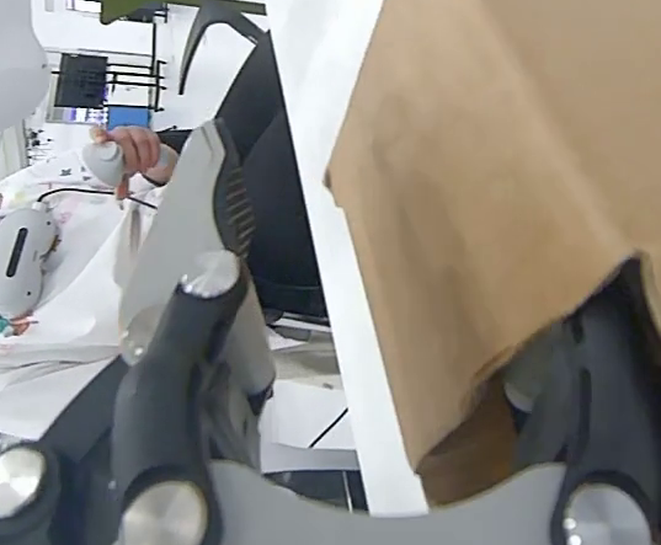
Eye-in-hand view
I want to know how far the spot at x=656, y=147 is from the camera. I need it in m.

Roughly 0.08 metres from the viewpoint.

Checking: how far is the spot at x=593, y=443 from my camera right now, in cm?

About 7 centimetres from the camera.

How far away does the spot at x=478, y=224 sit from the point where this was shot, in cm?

Roughly 9 centimetres.

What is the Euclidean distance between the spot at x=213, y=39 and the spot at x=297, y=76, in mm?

Approximately 528 millimetres.

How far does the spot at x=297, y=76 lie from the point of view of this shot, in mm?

About 490 millimetres.

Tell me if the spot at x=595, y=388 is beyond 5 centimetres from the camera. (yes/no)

yes

